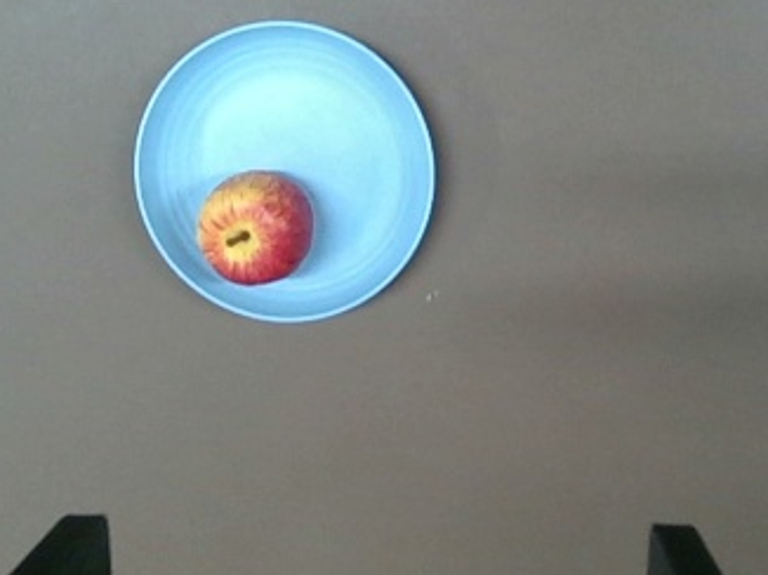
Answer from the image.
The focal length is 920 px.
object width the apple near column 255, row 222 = 2.8 inches
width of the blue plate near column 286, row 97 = 7.9 inches
